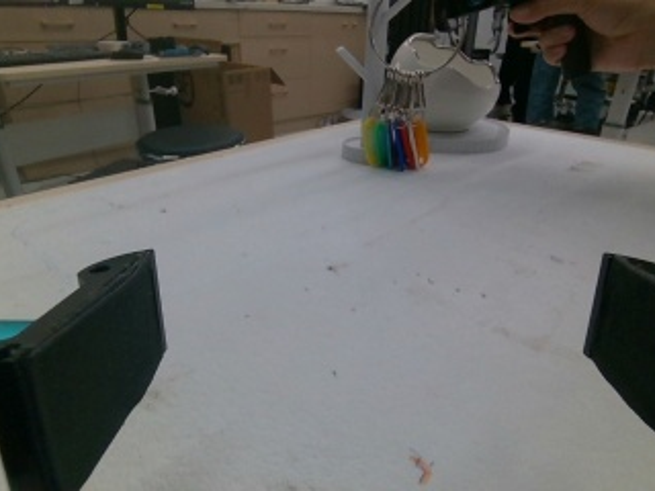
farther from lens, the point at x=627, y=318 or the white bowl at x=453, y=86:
the white bowl at x=453, y=86
